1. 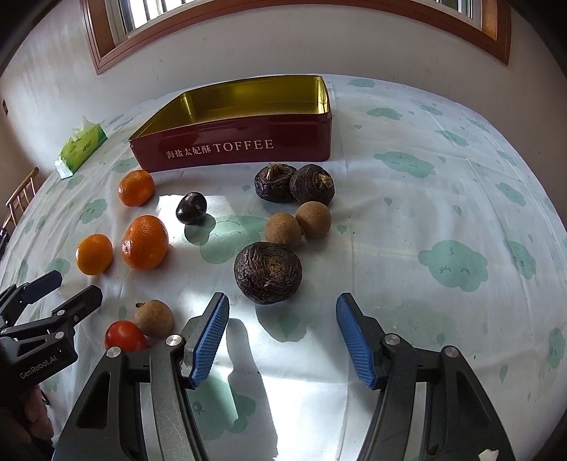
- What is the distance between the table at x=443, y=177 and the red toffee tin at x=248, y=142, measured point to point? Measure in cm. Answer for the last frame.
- 20.7 cm
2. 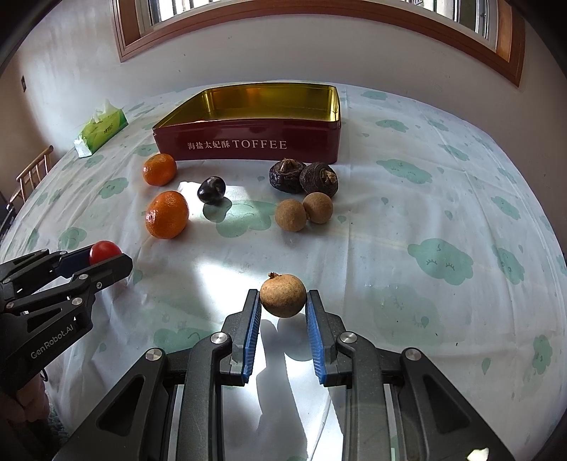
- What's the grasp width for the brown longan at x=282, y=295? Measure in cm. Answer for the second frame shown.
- 2.5 cm
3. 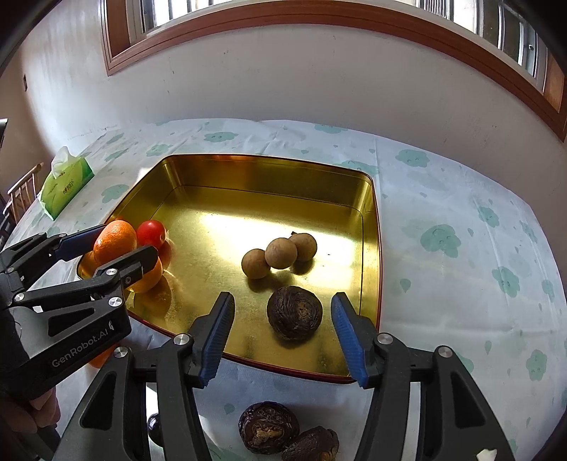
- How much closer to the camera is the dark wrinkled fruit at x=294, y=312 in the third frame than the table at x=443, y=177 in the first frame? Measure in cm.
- 4.9 cm
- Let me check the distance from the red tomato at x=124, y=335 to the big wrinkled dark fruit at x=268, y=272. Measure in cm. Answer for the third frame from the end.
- 9.8 cm
